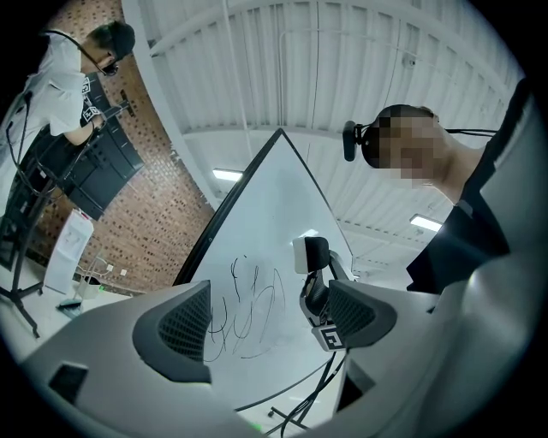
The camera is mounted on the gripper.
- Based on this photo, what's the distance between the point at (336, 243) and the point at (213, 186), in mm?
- 3158 mm
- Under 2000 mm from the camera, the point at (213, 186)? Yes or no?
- No
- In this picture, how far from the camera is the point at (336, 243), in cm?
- 71.5 cm
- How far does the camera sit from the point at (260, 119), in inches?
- 58.6 in
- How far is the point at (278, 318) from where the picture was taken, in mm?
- 296 mm
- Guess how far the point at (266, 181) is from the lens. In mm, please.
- 335 mm
